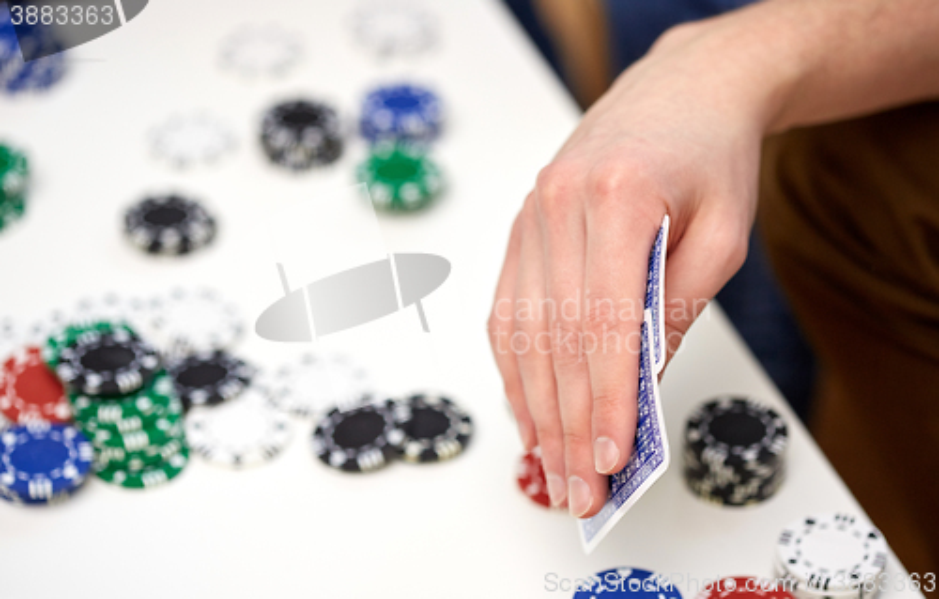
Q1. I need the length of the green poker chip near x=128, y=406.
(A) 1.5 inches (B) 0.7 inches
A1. A

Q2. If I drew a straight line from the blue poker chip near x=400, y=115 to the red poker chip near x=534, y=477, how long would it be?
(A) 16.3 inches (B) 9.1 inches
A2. B

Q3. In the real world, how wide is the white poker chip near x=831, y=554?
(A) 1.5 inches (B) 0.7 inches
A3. A

